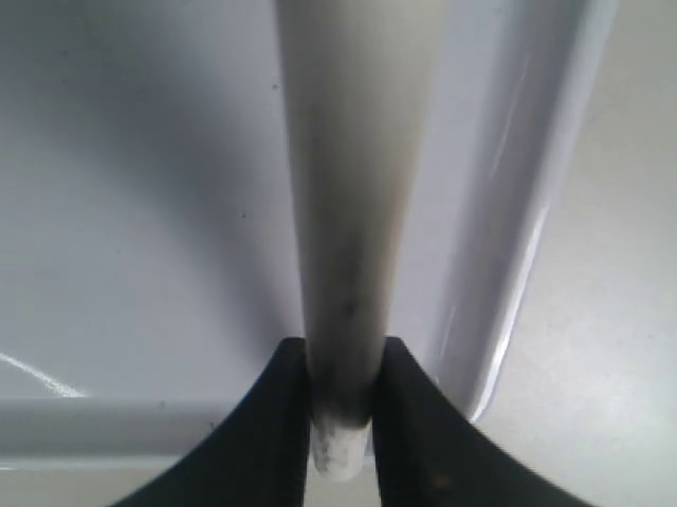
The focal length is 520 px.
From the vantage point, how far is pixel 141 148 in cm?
11.8

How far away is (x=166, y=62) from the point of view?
11.0 cm

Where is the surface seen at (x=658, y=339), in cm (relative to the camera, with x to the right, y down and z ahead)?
(9.9, 3.3, 16.1)

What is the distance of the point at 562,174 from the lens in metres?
0.13

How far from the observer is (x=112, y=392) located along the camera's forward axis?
154 mm

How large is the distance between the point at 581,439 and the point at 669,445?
3.5 centimetres

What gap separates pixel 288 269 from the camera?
0.452 feet

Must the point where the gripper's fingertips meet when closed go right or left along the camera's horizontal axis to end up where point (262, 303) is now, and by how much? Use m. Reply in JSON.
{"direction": "left", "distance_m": 0.022}

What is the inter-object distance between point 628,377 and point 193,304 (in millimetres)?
138

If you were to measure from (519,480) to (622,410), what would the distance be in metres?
0.14

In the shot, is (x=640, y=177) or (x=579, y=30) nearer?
(x=579, y=30)

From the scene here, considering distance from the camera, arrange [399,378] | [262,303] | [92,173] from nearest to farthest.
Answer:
[399,378], [92,173], [262,303]

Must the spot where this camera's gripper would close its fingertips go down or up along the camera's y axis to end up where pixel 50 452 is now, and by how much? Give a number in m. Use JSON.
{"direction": "down", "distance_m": 0.032}

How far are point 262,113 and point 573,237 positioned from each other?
0.09 metres

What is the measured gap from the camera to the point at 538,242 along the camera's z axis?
0.458 feet

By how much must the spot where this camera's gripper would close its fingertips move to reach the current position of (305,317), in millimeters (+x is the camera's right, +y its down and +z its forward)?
(-10, -11, 22)

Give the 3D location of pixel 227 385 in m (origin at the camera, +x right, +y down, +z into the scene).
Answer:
(-0.033, 0.045, 0.156)

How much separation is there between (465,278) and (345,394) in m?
0.06

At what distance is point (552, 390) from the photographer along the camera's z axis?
0.554 ft

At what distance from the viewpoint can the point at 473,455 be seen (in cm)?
7.2

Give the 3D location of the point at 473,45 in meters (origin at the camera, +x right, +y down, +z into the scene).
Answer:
(0.029, -0.040, 0.113)

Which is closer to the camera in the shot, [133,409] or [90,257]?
[90,257]

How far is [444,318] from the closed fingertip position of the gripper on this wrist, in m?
0.04

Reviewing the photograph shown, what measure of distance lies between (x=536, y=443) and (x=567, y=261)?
0.07 meters

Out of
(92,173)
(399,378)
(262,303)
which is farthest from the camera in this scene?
(262,303)

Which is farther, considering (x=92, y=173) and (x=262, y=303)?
(x=262, y=303)

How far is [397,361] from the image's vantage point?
102 mm
